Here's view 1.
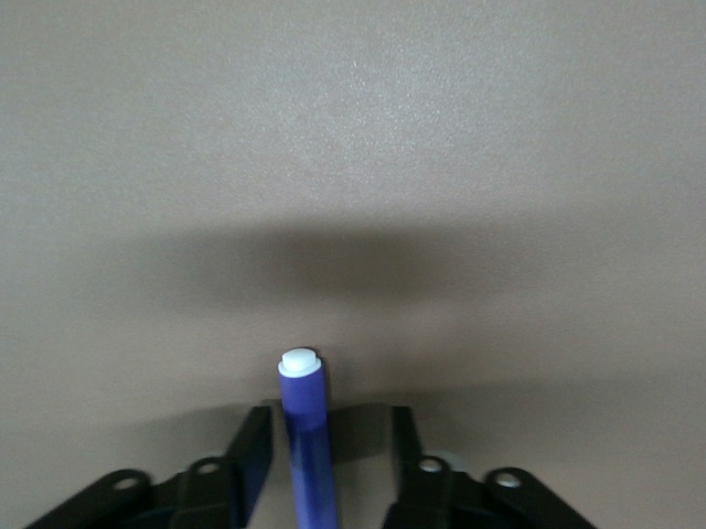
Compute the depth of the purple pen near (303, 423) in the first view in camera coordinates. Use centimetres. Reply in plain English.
Its depth is about 14.5 centimeters.
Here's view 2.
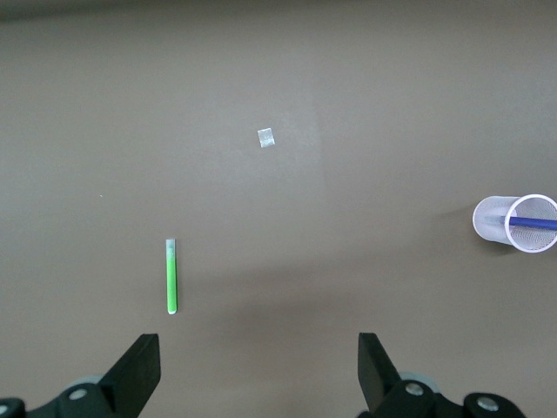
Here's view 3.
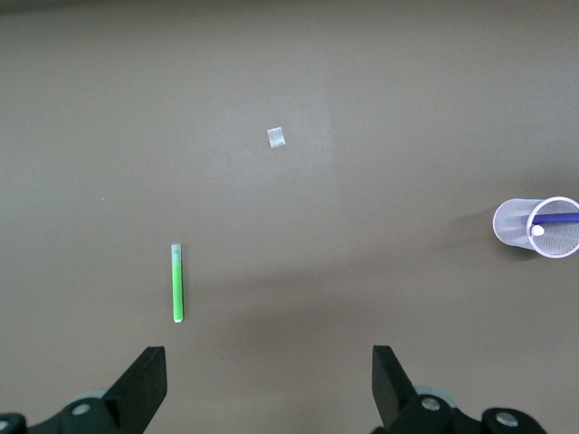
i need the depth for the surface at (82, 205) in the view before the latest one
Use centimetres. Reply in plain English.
Maybe 58.2 centimeters.
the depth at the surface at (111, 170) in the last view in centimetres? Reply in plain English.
57.2 centimeters.
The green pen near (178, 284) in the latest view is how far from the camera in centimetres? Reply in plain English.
About 58.0 centimeters from the camera.
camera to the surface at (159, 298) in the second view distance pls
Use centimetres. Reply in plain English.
Maybe 59.5 centimeters.
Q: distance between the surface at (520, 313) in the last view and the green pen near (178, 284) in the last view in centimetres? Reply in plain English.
Somewhere around 59.1 centimeters.
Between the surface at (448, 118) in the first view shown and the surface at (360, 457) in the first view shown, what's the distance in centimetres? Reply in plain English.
I get 12.3 centimeters.
